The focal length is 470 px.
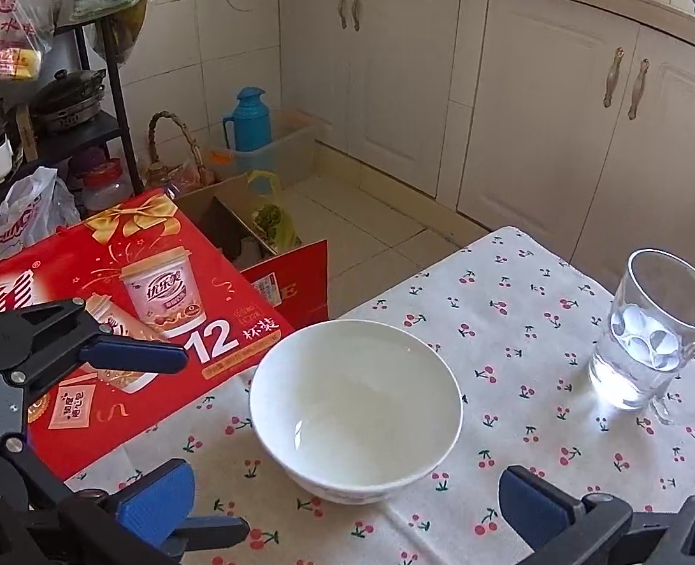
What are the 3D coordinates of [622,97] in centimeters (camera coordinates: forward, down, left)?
(82.4, -41.3, -56.5)

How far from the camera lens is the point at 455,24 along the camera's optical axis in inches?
41.59

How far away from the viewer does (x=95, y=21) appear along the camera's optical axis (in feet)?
2.799

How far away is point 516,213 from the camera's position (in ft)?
3.872

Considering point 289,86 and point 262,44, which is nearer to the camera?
point 262,44

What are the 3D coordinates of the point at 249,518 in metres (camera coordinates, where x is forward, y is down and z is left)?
(0.232, 0.127, 0.054)

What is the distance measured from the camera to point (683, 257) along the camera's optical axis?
848 mm

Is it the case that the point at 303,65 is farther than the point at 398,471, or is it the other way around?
the point at 303,65

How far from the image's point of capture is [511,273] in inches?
15.91

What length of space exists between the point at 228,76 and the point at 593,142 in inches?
47.46

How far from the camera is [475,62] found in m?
1.068

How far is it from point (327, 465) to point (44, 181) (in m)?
0.844

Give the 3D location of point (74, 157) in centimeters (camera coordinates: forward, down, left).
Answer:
(121.5, -40.3, 80.0)

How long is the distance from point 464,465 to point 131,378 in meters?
0.254

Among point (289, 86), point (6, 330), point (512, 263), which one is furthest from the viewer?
point (289, 86)

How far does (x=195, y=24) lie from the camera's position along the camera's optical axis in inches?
53.06

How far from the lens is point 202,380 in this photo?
0.337 metres

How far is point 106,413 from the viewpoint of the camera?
31.0 cm

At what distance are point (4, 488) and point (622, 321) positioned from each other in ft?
1.115

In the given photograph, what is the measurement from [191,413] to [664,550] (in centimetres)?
27.9

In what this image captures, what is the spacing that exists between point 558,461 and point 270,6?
1.681 metres

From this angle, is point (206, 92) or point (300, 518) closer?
point (300, 518)

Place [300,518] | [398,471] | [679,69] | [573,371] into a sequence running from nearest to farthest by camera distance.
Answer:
1. [300,518]
2. [398,471]
3. [573,371]
4. [679,69]
